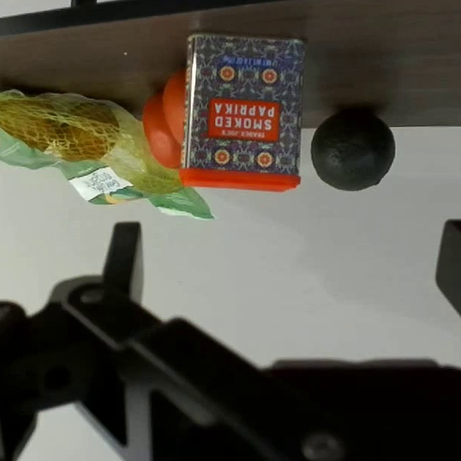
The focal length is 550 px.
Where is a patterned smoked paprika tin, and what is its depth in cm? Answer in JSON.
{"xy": [243, 80], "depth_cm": 28.8}
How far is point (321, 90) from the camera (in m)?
0.389
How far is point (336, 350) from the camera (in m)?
0.627
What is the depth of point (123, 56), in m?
0.344
